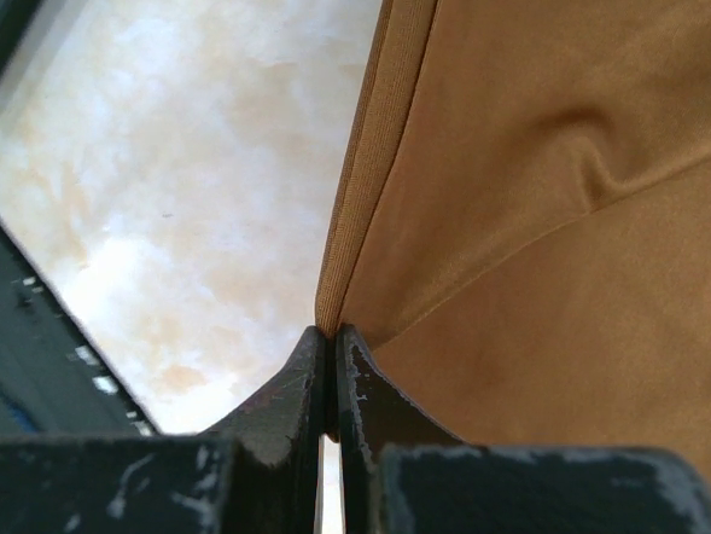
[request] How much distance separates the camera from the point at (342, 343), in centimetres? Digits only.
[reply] 13
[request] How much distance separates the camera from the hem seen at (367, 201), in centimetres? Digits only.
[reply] 15
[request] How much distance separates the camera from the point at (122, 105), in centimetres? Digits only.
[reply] 22
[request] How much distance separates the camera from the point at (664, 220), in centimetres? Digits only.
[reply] 16
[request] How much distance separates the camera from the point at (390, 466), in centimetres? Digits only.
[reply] 3
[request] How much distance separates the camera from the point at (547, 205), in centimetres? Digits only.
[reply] 17
